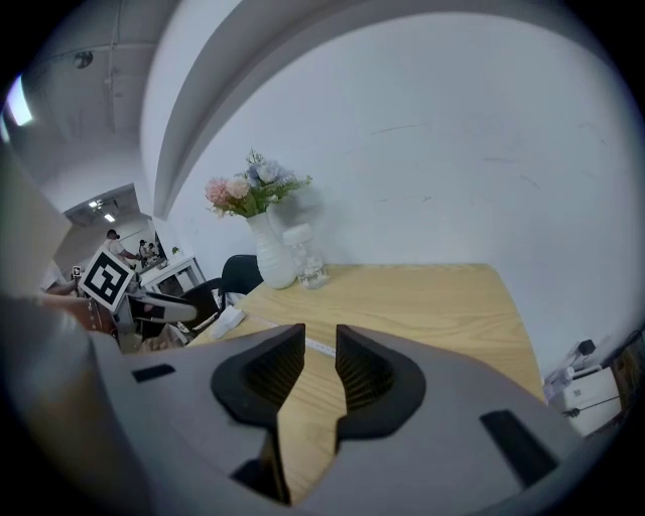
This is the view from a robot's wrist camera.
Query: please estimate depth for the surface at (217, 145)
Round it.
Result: 49 centimeters
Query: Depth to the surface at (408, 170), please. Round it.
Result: 26 centimeters
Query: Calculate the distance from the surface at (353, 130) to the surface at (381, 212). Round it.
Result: 19 centimeters
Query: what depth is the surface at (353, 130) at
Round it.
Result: 27 centimeters
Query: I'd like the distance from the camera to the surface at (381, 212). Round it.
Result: 32 centimeters
